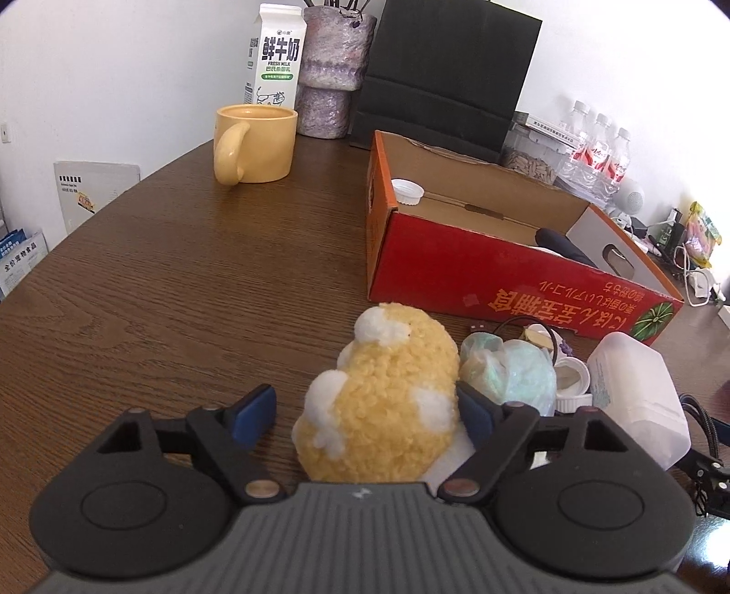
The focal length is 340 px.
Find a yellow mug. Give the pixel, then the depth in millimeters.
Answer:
(256, 144), 315 millimeters

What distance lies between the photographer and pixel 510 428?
8.2 centimetres

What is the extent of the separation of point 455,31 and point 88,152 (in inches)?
38.04

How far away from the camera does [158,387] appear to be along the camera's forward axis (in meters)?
0.152

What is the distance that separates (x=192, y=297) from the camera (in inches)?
8.07

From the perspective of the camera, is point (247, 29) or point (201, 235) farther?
point (247, 29)

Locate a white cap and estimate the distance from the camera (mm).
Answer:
[408,192], 367 mm

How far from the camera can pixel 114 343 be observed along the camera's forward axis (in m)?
0.162

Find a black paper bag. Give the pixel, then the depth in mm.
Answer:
(447, 82), 451 mm

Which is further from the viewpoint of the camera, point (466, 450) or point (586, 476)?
point (466, 450)

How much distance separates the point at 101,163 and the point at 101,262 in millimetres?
792

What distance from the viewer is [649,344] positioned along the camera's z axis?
10.66 inches

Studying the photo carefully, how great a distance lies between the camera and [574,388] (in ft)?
0.566

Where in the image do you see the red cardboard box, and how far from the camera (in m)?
[502,278], 0.216 m

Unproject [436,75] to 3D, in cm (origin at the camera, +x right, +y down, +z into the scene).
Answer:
(11.7, -36.6, 44.7)

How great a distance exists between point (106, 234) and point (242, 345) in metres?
0.185

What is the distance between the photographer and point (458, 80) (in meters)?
0.444

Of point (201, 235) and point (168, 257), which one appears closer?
point (168, 257)

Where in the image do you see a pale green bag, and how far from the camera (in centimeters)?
(507, 370), 13.6 centimeters

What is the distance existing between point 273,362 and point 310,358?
0.021 metres

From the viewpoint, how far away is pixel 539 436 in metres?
0.086

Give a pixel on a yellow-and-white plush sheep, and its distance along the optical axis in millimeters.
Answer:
(388, 402), 110 millimeters

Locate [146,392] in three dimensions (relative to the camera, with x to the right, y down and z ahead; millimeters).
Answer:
(-113, 45, 148)
